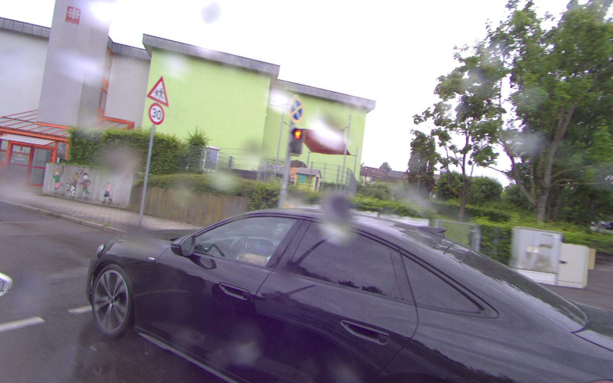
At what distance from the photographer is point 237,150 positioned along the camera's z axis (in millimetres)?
24045

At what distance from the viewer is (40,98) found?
2353 cm

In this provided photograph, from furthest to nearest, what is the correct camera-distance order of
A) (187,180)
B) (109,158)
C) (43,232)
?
(109,158) > (187,180) > (43,232)

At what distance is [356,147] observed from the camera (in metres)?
29.0

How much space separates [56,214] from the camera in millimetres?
8968

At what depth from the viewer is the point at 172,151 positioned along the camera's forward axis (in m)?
13.5

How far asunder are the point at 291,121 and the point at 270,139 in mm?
20606

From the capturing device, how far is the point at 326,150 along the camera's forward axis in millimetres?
19091

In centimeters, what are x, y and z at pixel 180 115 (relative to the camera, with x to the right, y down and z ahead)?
(-934, -596, 2313)

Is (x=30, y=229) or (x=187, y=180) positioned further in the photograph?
(x=187, y=180)

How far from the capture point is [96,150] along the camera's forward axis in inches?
562

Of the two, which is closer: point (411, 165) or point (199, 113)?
point (199, 113)

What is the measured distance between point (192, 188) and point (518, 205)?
93.5ft

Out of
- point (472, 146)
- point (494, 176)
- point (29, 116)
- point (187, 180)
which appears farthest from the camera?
point (494, 176)

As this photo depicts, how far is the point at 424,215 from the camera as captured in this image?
916 cm

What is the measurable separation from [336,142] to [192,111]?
1238cm

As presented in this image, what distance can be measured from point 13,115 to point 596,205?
40079 millimetres

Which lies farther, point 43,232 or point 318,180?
point 318,180

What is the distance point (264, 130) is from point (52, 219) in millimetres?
17177

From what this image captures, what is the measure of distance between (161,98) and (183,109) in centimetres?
1571

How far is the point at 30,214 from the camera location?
29.3 ft

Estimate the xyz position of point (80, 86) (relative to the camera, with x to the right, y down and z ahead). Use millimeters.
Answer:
(-14667, -7093, 20360)

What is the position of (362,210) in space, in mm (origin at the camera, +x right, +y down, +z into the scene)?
(1626, 287, 9353)
